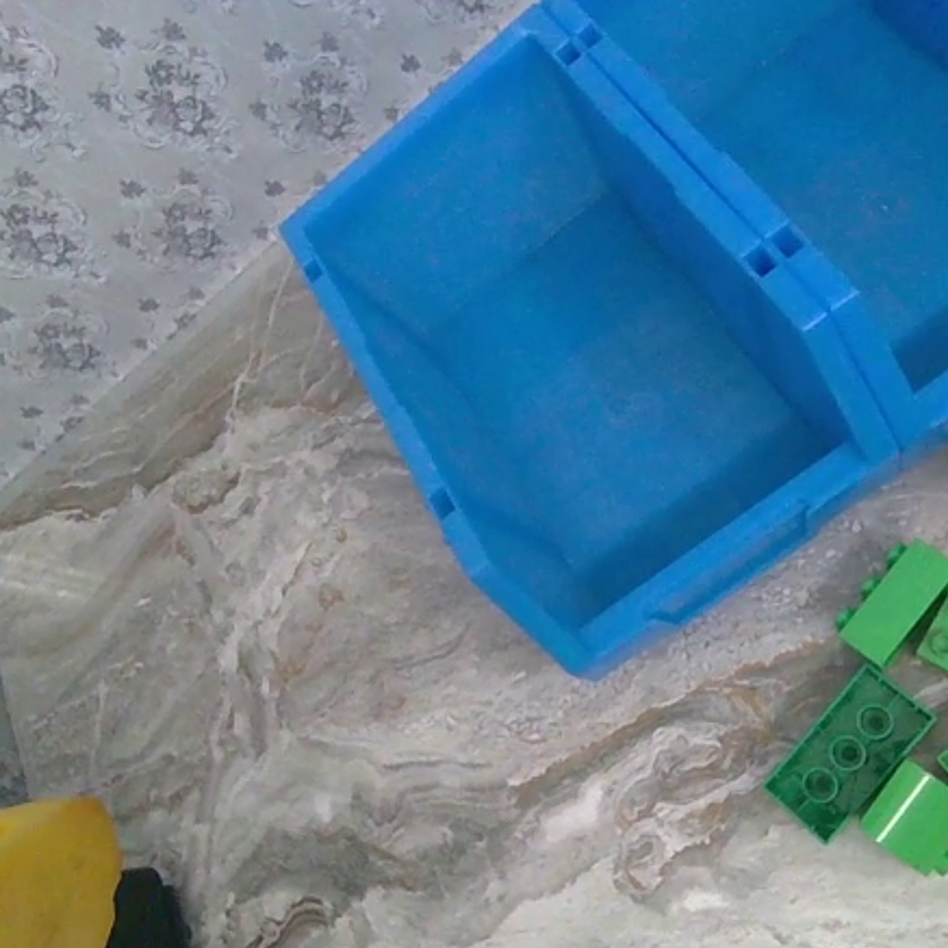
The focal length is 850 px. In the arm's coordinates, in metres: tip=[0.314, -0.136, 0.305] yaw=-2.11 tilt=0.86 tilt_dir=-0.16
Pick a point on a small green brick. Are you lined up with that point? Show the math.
Small green brick: at (901, 597)
Going straight down, the gripper lands at: (817, 824)
Offset right in the picture ≈ 0.041 m
Offset up in the picture ≈ 0.081 m
Picture right, in the arm's axes = (cos(yaw), sin(yaw)) = (cos(-2.11), sin(-2.11)) = (-0.513, -0.858)
Picture up, in the arm's axes = (-sin(yaw), cos(yaw)) = (0.858, -0.513)
Move = offset right × picture right + offset up × picture up = 0.041 × (-0.513, -0.858) + 0.081 × (0.858, -0.513) = (0.048, -0.077) m
Goal = tip + move = (0.314, -0.136) + (0.048, -0.077) = (0.362, -0.213) m
Distance to move = √(0.048² + (-0.077)²) = 0.091 m
Lined up (within 0.02 m)? 0.091 ≥ 0.02, so no
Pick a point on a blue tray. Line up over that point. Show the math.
Blue tray: at (628, 406)
Going straight down, the gripper lands at: (817, 824)
Offset right in the picture ≈ -0.069 m
Offset up in the picture ≈ 0.194 m
Picture right, in the arm's axes = (cos(yaw), sin(yaw)) = (cos(-2.11), sin(-2.11)) = (-0.513, -0.858)
Picture up, in the arm's axes = (-sin(yaw), cos(yaw)) = (0.858, -0.513)
Move = offset right × picture right + offset up × picture up = -0.069 × (-0.513, -0.858) + 0.194 × (0.858, -0.513) = (0.202, -0.040) m
Goal = tip + move = (0.314, -0.136) + (0.202, -0.040) = (0.516, -0.176) m
Distance to move = √(0.202² + (-0.040)²) = 0.206 m
Lined up before the move (within 0.02 m)? 0.206 ≥ 0.02, so no
